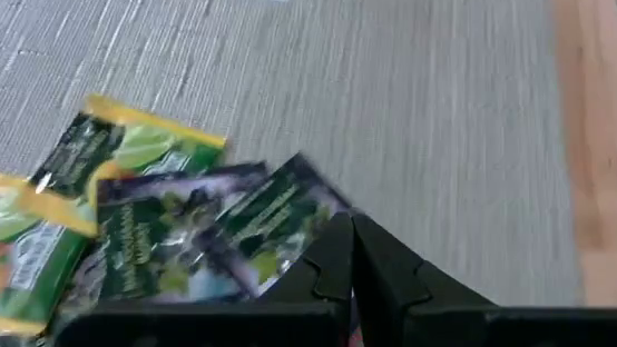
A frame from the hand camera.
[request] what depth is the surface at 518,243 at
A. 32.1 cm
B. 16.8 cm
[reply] B.
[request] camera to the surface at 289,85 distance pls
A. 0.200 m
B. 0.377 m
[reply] A.
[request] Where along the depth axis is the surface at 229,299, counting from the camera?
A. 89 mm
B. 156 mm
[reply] B.
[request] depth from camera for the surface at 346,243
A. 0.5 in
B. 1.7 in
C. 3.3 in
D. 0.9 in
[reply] C.
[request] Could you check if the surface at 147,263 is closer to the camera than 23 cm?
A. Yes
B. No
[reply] A.
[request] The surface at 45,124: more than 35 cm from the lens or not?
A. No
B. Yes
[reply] A.
